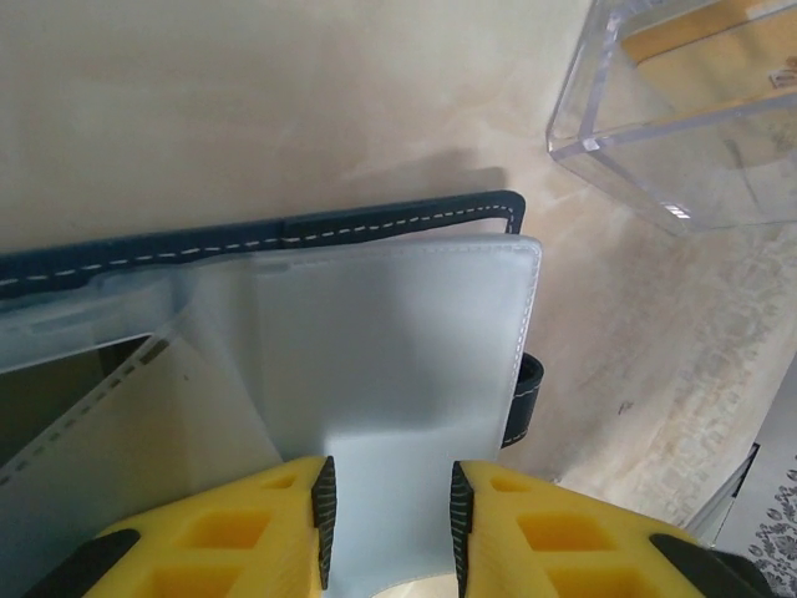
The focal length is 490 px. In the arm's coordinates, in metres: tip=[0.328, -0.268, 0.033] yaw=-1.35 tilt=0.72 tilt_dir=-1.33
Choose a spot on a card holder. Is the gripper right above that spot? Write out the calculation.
Card holder: at (399, 338)
Where the gripper would land: (373, 464)
Error right in the picture ~ 0.004 m
Error up in the picture ~ 0.029 m
Picture right, in the arm's axes = (cos(yaw), sin(yaw)) = (cos(-1.35), sin(-1.35)) = (0.219, -0.976)
Picture up, in the arm's axes = (-sin(yaw), cos(yaw)) = (0.976, 0.219)
Move = error right * picture right + error up * picture up = 0.004 * (0.219, -0.976) + 0.029 * (0.976, 0.219) = (0.029, 0.002) m
New position = tip + move = (0.328, -0.268) + (0.029, 0.002) = (0.357, -0.266) m
Length of the move = sqrt(0.029**2 + 0.002**2) = 0.029 m
Lined up (within 0.02 m)? 0.029 >= 0.02, so no
